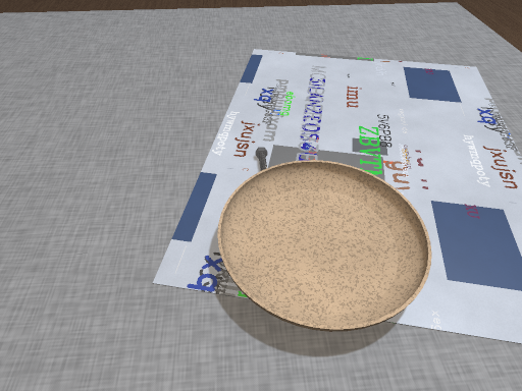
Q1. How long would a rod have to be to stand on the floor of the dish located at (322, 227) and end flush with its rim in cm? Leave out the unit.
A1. 1.4

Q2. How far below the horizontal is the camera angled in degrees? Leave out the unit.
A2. 46

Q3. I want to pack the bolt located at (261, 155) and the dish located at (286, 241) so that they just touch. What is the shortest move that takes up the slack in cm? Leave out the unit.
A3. 1.0

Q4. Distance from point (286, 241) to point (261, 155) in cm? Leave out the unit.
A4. 7.7

